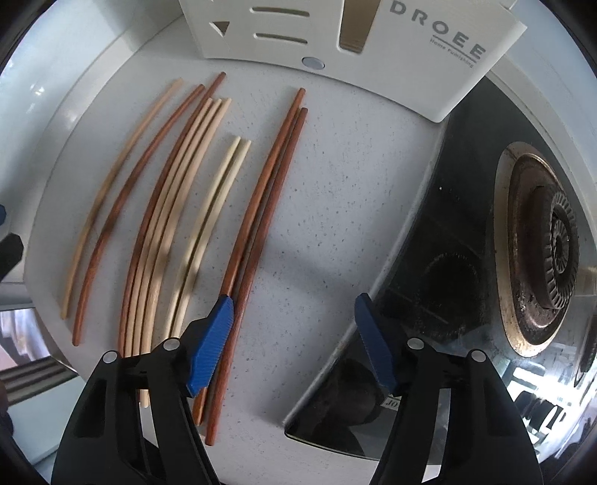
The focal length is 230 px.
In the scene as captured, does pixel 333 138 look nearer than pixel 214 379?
No

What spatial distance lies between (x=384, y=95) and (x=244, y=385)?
241 mm

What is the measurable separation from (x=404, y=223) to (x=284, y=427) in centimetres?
16.5

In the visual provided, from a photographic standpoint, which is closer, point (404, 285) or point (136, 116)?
point (404, 285)

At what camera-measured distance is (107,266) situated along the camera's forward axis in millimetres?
136

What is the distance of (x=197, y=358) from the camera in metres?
0.069

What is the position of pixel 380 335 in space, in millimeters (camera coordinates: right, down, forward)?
(33, 36, 81)

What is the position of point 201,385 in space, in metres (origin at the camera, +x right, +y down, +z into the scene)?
(-0.034, 0.051, 0.066)

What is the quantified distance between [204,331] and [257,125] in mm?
138

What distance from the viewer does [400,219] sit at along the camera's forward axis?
13.9 centimetres

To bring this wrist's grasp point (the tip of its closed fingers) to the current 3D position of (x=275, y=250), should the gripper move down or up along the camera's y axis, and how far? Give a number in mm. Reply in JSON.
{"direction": "up", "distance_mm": 34}

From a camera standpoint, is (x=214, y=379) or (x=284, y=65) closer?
(x=214, y=379)

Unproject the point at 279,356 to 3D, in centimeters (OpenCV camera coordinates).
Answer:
(-1.0, 6.9, 12.9)

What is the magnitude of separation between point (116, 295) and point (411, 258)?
0.707 ft

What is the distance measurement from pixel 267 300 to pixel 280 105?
0.463 ft

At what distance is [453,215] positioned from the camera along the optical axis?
0.435 feet

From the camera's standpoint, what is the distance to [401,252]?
133 mm

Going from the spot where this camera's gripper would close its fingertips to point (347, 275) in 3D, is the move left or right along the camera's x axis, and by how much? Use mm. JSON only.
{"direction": "right", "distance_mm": 30}

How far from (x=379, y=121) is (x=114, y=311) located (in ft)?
0.840

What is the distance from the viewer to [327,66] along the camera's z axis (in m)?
0.140

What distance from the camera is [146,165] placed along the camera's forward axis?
14.4cm

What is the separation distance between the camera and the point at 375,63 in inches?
4.64

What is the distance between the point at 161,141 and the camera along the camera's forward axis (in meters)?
0.146

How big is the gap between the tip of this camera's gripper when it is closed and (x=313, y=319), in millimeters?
13

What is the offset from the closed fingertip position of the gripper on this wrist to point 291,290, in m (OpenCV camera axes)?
(-0.004, -0.010, 0.005)
